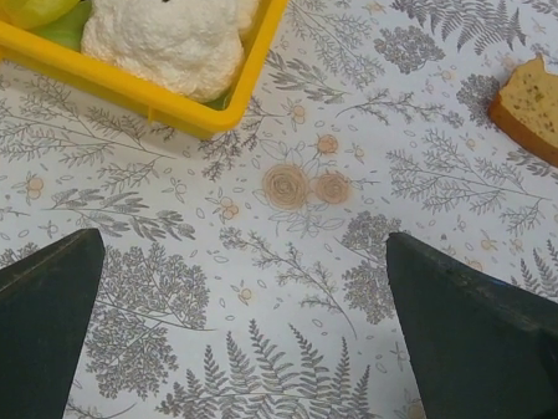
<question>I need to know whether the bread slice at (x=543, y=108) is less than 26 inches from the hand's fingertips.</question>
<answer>yes</answer>
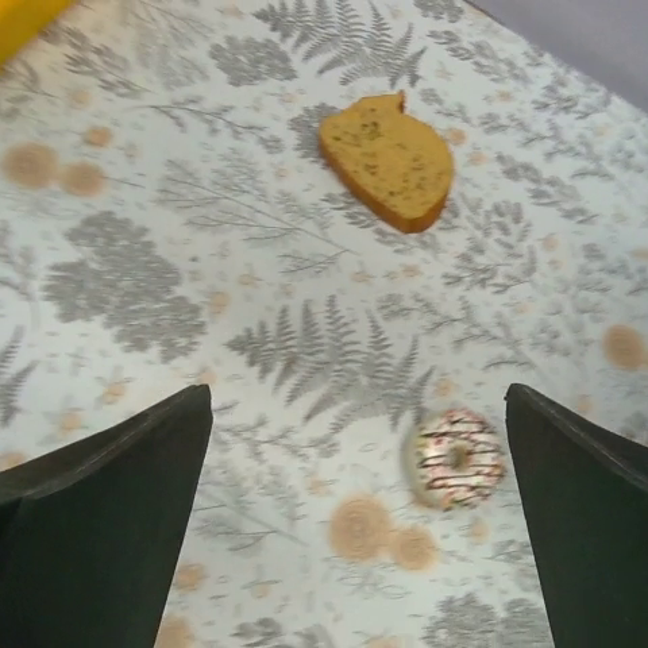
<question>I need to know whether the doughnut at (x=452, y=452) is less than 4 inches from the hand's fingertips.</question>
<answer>no</answer>
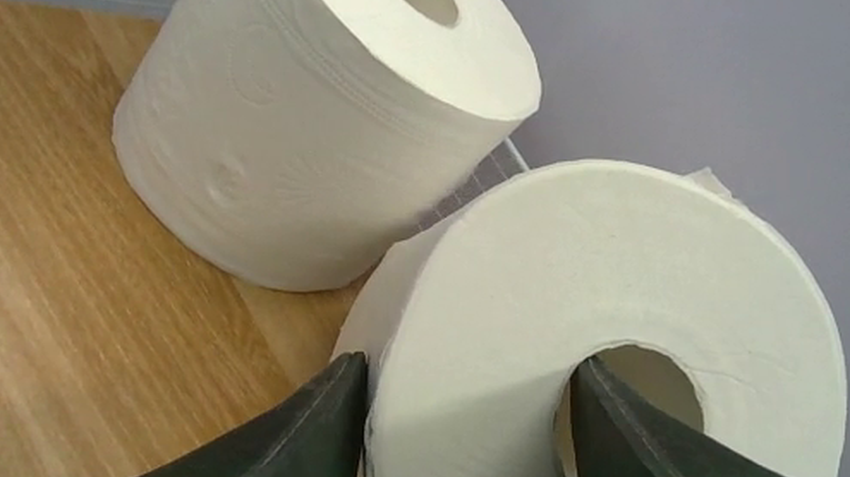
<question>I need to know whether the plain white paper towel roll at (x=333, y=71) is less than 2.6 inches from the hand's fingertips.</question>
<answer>no</answer>
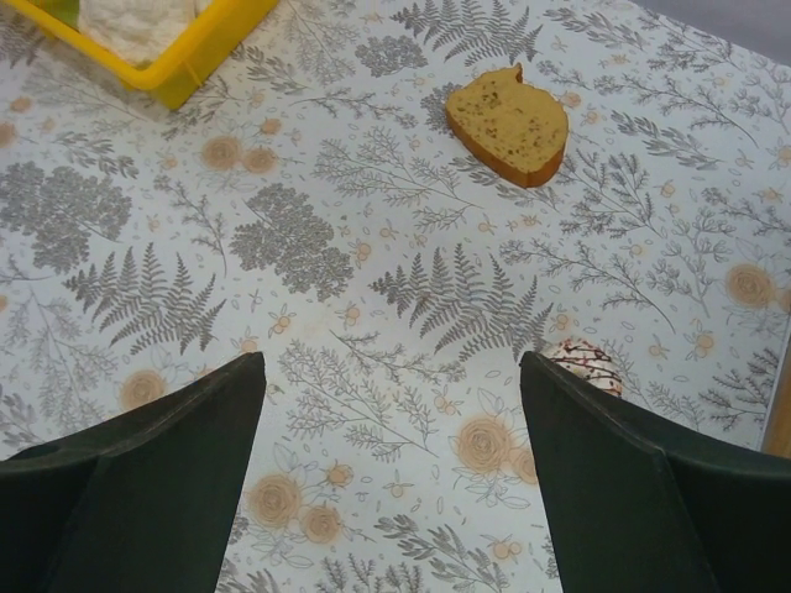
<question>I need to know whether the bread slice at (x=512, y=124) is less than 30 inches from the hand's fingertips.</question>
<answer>yes</answer>
